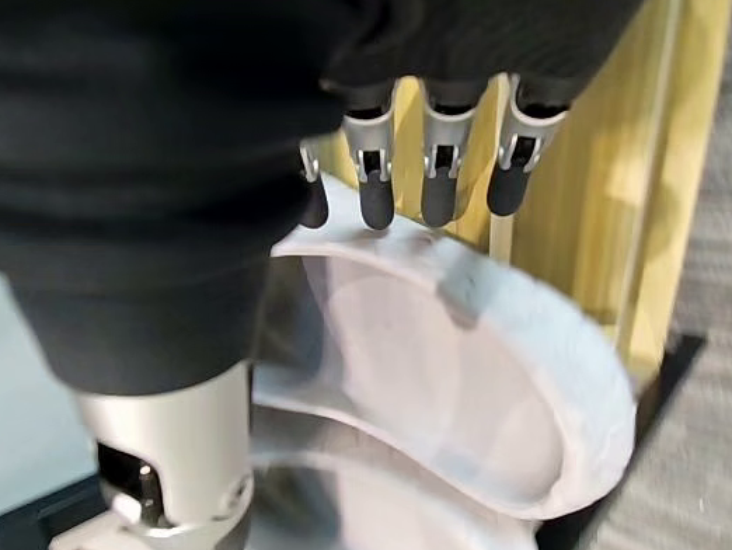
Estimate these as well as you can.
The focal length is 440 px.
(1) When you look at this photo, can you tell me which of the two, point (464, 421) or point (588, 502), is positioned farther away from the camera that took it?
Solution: Point (464, 421).
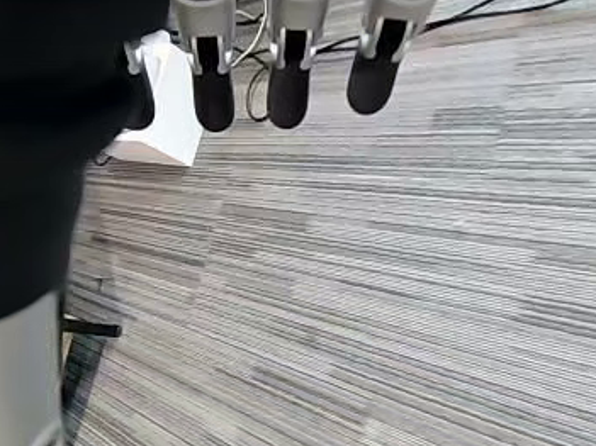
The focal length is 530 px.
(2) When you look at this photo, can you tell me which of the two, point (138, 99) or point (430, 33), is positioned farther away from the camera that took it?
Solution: Point (430, 33).
